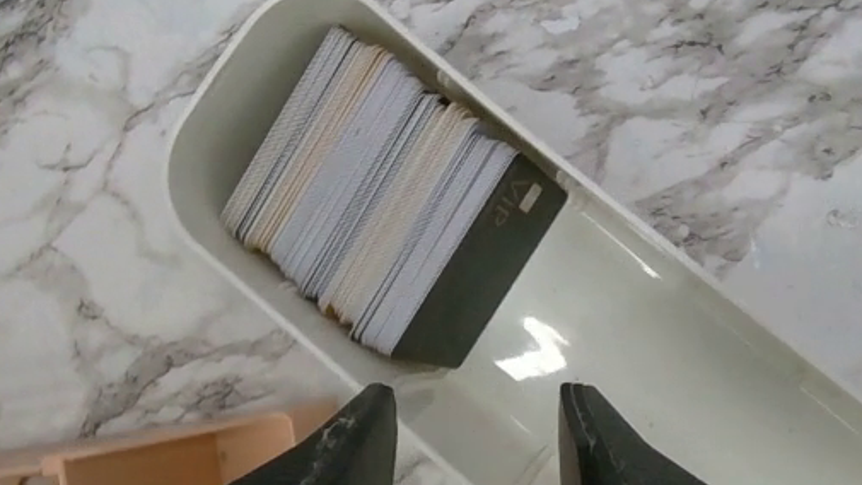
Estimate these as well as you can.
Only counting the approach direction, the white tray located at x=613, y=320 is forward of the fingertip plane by 4.2 inches.
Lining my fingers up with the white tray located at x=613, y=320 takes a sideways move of 1.8 inches right.
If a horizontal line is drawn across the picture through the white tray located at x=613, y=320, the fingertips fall below it.
